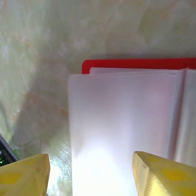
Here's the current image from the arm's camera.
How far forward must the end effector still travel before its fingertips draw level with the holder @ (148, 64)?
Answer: ~3.1 centimeters
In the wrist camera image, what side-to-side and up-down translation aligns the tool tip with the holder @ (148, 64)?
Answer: 3.6 centimeters to the right, 4.9 centimeters up
